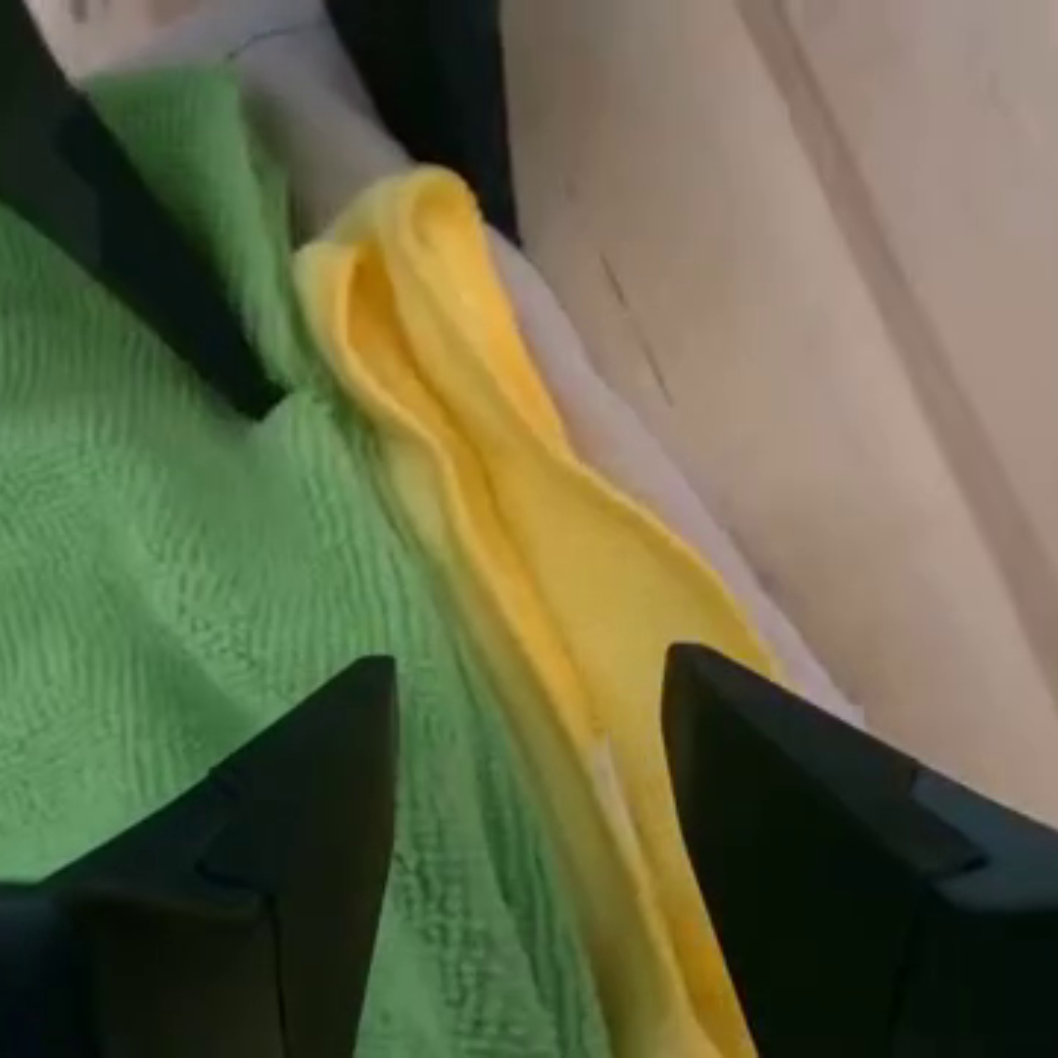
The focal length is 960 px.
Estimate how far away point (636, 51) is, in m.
0.186
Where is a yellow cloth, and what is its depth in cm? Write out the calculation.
Location: (580, 586)
Opposite edges: (487, 651), (701, 561)
Size in the image = √((701 - 487)² + (651 - 561)²) = 232 px
True size ≈ 3.3 cm
Depth = focal length × true size / size in the image = 960 × 3.3 / 232 = 13.7 cm
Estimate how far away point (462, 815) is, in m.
0.136
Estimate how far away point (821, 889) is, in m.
0.071
